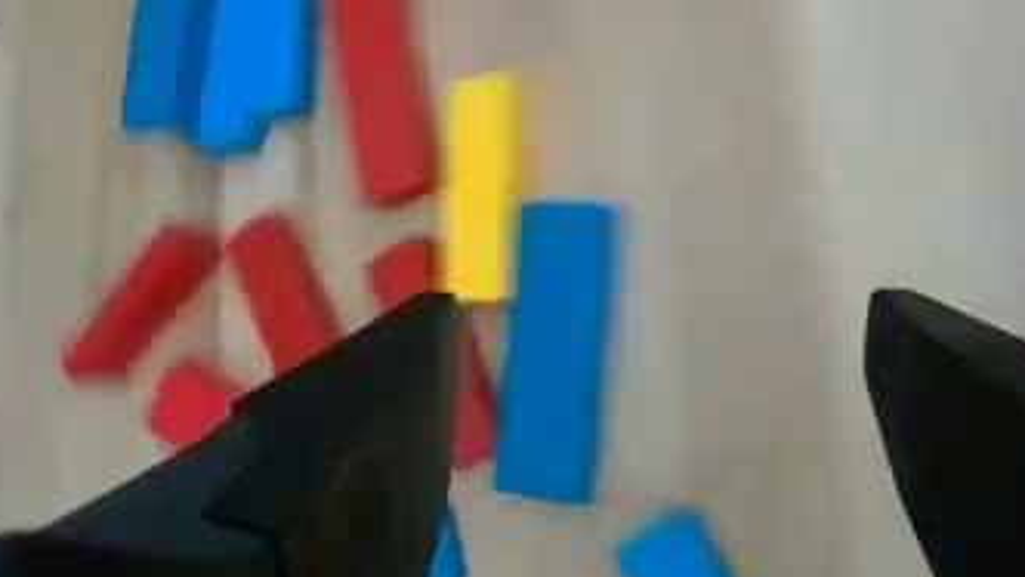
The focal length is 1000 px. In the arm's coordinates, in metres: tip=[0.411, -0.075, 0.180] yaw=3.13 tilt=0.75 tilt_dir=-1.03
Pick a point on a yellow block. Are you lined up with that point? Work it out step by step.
Yellow block: at (486, 97)
Going straight down, the gripper lands at: (917, 390)
Error right in the picture ≈ -0.128 m
Error up in the picture ≈ 0.097 m
Picture right, in the arm's axes = (cos(yaw), sin(yaw)) = (cos(3.13), sin(3.13)) = (-1.000, 0.012)
Picture up, in the arm's axes = (-sin(yaw), cos(yaw)) = (-0.012, -1.000)
Move = error right · picture right + error up · picture up = -0.128 · (-1.000, 0.012) + 0.097 · (-0.012, -1.000) = (0.127, -0.099) m
New position = tip + move = (0.411, -0.075) + (0.127, -0.099) = (0.538, -0.174) m
Distance to move = √(0.127² + (-0.099)²) = 0.161 m
Lined up (within 0.02 m)? 0.161 ≥ 0.02, so no
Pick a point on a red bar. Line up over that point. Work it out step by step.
Red bar: at (177, 260)
Going straight down, the gripper lands at: (917, 390)
Error right in the picture ≈ -0.264 m
Error up in the picture ≈ 0.052 m
Picture right, in the arm's axes = (cos(yaw), sin(yaw)) = (cos(3.13), sin(3.13)) = (-1.000, 0.012)
Picture up, in the arm's axes = (-sin(yaw), cos(yaw)) = (-0.012, -1.000)
Move = error right · picture right + error up · picture up = -0.264 · (-1.000, 0.012) + 0.052 · (-0.012, -1.000) = (0.263, -0.055) m
New position = tip + move = (0.411, -0.075) + (0.263, -0.055) = (0.674, -0.130) m
Distance to move = √(0.263² + (-0.055)²) = 0.269 m
Lined up before moving (within 0.02 m)? 0.269 ≥ 0.02, so no
